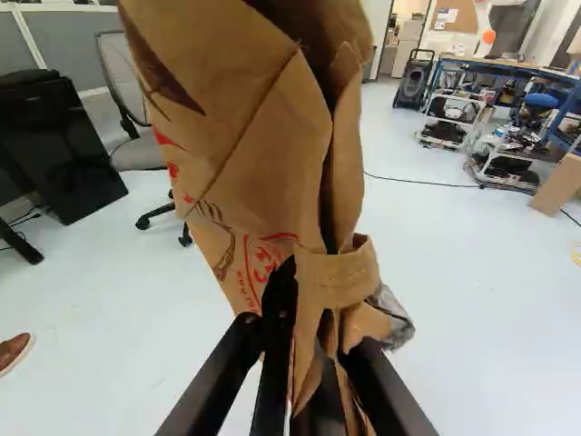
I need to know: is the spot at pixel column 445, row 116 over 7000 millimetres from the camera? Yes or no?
No

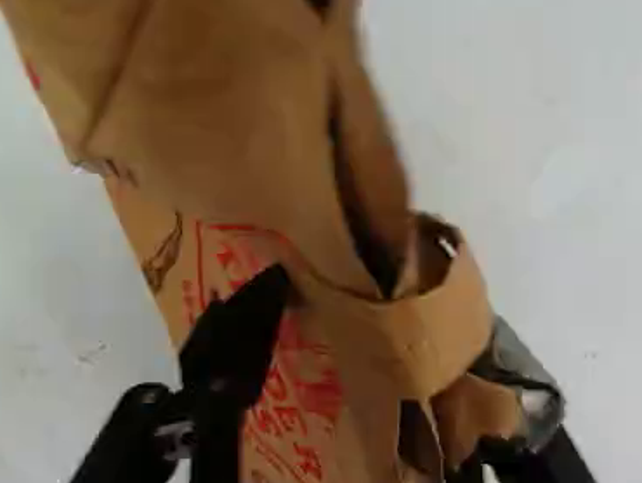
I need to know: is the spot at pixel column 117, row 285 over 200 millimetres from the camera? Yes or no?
Yes

